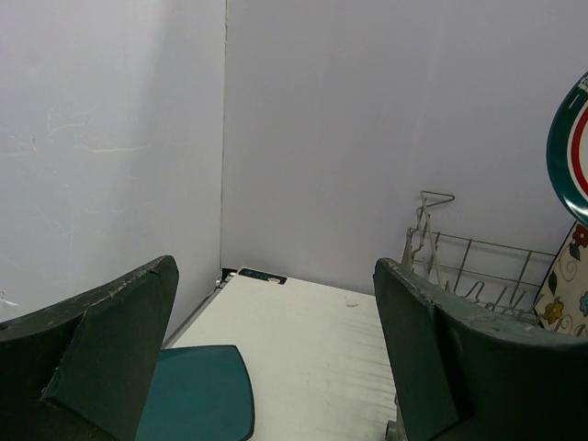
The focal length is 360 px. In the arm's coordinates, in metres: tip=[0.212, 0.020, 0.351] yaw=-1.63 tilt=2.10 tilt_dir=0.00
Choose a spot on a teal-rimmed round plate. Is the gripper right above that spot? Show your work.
Teal-rimmed round plate: pixel (568, 133)
Spot straight below the gripper: below the picture
Gap right in the picture ≈ 0.273 m
Gap up in the picture ≈ 0.226 m
Picture right, in the arm's axes = (cos(yaw), sin(yaw)) = (cos(-1.63), sin(-1.63)) = (-0.059, -0.998)
Picture up, in the arm's axes = (-sin(yaw), cos(yaw)) = (0.998, -0.059)
Move = gap right × picture right + gap up × picture up = 0.273 × (-0.059, -0.998) + 0.226 × (0.998, -0.059) = (0.209, -0.286) m
Target = tip + move = (0.212, 0.020) + (0.209, -0.286) = (0.421, -0.266) m
Distance to move = √(0.209² + (-0.286)²) = 0.354 m
Lined up (within 0.02 m)? 0.354 ≥ 0.02, so no
